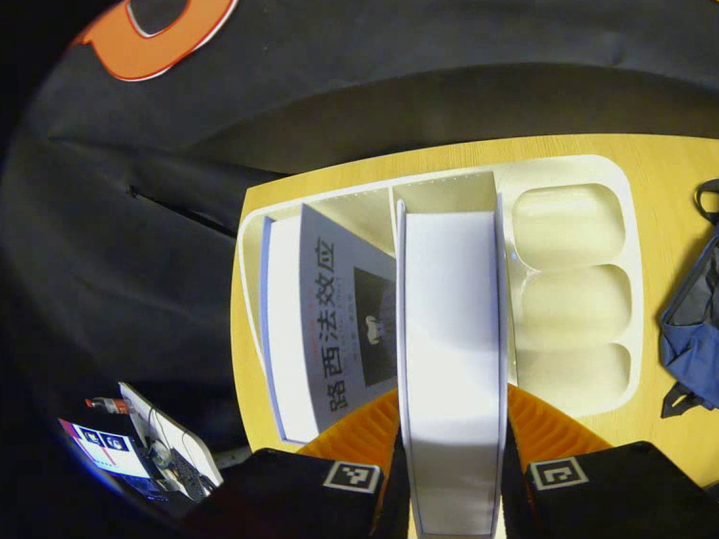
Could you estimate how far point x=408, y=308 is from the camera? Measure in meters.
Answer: About 0.112 m.
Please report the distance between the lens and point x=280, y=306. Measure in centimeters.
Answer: I'd say 17.8 cm.
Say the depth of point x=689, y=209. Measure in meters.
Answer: 0.242 m, roughly.
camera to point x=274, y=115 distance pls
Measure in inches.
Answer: 12.2 in.
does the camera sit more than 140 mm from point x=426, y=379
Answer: No.
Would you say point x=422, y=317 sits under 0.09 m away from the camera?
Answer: No.
